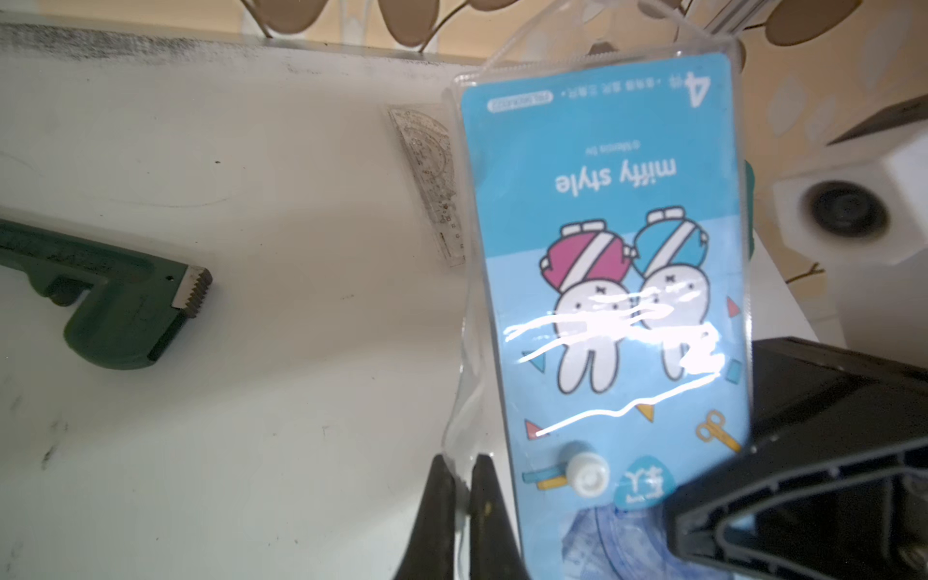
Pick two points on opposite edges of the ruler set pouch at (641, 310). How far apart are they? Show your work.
True span ≈ 8.1 cm
Endpoints: (489, 318), (747, 306)
Span in the image = sqrt((747 - 489)^2 + (318 - 306)^2) = 258 px
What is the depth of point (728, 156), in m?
0.094
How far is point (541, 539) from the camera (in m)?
0.102
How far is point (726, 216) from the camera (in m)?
0.096
